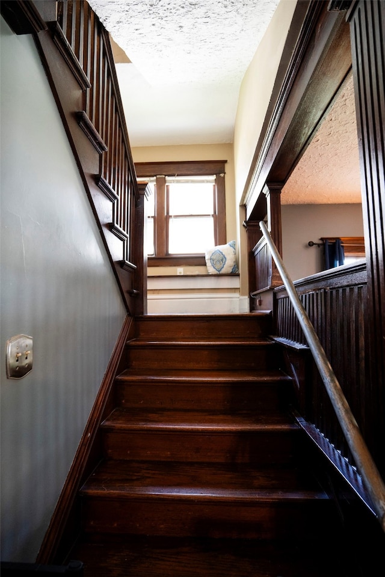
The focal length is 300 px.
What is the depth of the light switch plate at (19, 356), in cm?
88.3
